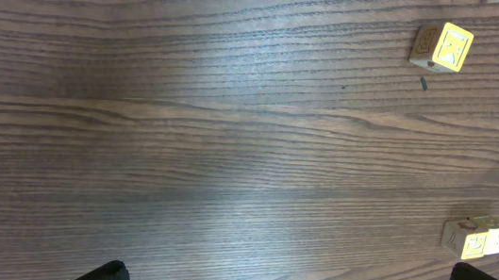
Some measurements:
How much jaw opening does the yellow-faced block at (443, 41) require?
Approximately 4.1 cm.

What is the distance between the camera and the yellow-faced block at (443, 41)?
I'd say 23.4 cm.

